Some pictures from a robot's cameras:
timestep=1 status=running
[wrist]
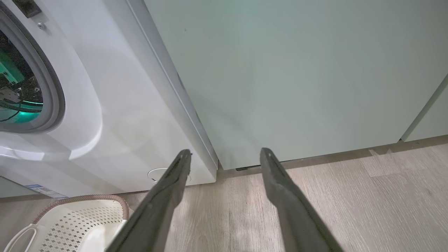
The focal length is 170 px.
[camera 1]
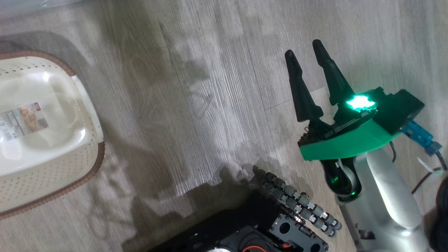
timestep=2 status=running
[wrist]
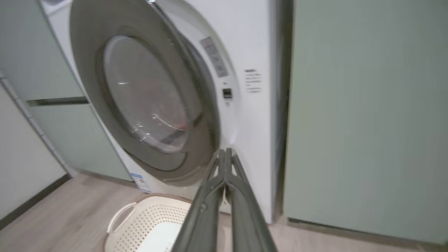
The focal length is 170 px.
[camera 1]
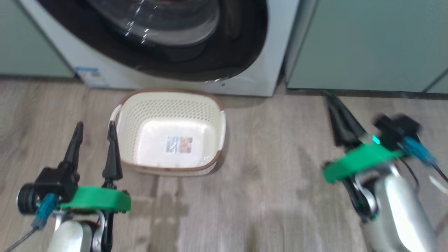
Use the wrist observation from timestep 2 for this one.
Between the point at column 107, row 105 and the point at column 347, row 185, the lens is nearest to the point at column 347, row 185.
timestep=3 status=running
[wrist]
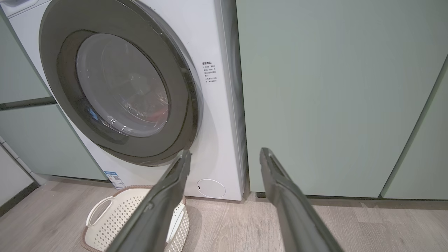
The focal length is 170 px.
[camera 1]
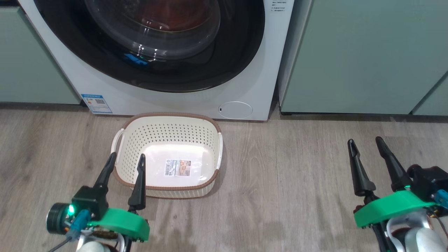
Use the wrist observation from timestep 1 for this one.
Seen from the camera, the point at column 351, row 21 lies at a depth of 19.0 centimetres.
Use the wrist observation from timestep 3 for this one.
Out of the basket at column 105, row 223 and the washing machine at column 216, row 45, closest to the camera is the washing machine.
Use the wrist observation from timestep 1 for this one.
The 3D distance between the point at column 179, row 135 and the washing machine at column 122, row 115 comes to 10.0 centimetres.
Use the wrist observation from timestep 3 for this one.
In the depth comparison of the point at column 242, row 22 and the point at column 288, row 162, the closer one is the point at column 242, row 22.
